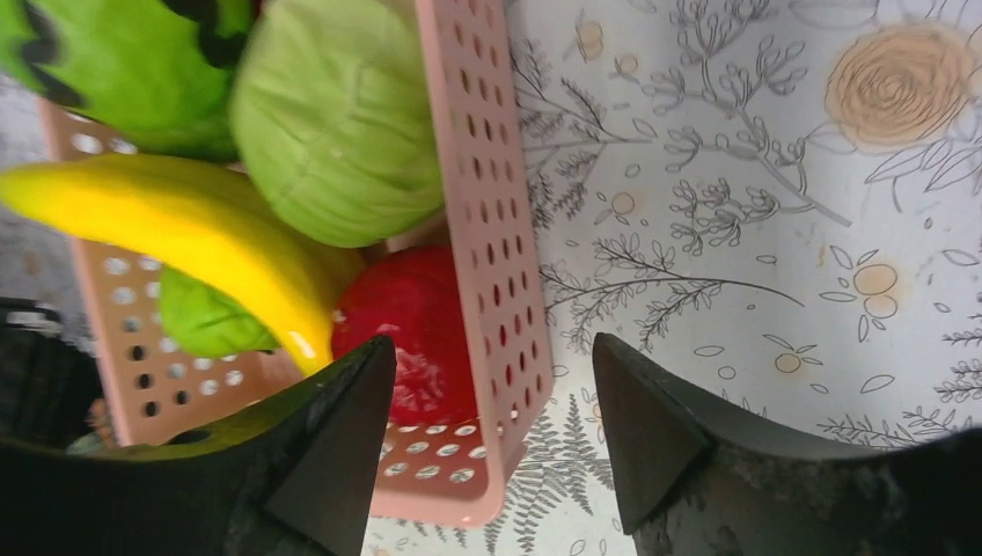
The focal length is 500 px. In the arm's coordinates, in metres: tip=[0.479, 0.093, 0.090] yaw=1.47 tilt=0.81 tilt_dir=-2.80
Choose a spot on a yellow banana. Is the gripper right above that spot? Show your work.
Yellow banana: pixel (178, 209)
Going straight down, the gripper lands at: (572, 296)
Offset right in the picture ≈ -0.128 m
Offset up in the picture ≈ 0.040 m
Picture right, in the arm's axes = (cos(yaw), sin(yaw)) = (cos(1.47), sin(1.47)) = (0.101, 0.995)
Picture up, in the arm's axes = (-sin(yaw), cos(yaw)) = (-0.995, 0.101)
Move = offset right × picture right + offset up × picture up = -0.128 × (0.101, 0.995) + 0.040 × (-0.995, 0.101) = (-0.053, -0.123) m
Goal = tip + move = (0.479, 0.093) + (-0.053, -0.123) = (0.426, -0.030) m
Length of the move = √((-0.053)² + (-0.123)²) = 0.134 m
Lined up (within 0.02 m)? 0.134 ≥ 0.02, so no
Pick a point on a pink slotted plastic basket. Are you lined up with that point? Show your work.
Pink slotted plastic basket: pixel (171, 390)
Going straight down, the gripper lands at: (572, 296)
Offset right in the picture ≈ -0.199 m
Offset up in the picture ≈ -0.055 m
Picture right, in the arm's axes = (cos(yaw), sin(yaw)) = (cos(1.47), sin(1.47)) = (0.101, 0.995)
Picture up, in the arm's axes = (-sin(yaw), cos(yaw)) = (-0.995, 0.101)
Move = offset right × picture right + offset up × picture up = -0.199 × (0.101, 0.995) + (-0.055) × (-0.995, 0.101) = (0.035, -0.204) m
Goal = tip + move = (0.479, 0.093) + (0.035, -0.204) = (0.514, -0.111) m
Length of the move = √(0.035² + (-0.204)²) = 0.207 m
Lined up (within 0.02 m)? 0.207 ≥ 0.02, so no
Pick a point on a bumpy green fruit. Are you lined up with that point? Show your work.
Bumpy green fruit: pixel (131, 60)
Going straight down, the gripper lands at: (572, 296)
Offset right in the picture ≈ -0.107 m
Offset up in the picture ≈ 0.086 m
Picture right, in the arm's axes = (cos(yaw), sin(yaw)) = (cos(1.47), sin(1.47)) = (0.101, 0.995)
Picture up, in the arm's axes = (-sin(yaw), cos(yaw)) = (-0.995, 0.101)
Move = offset right × picture right + offset up × picture up = -0.107 × (0.101, 0.995) + 0.086 × (-0.995, 0.101) = (-0.096, -0.098) m
Goal = tip + move = (0.479, 0.093) + (-0.096, -0.098) = (0.383, -0.005) m
Length of the move = √((-0.096)² + (-0.098)²) = 0.137 m
Lined up (within 0.02 m)? 0.137 ≥ 0.02, so no
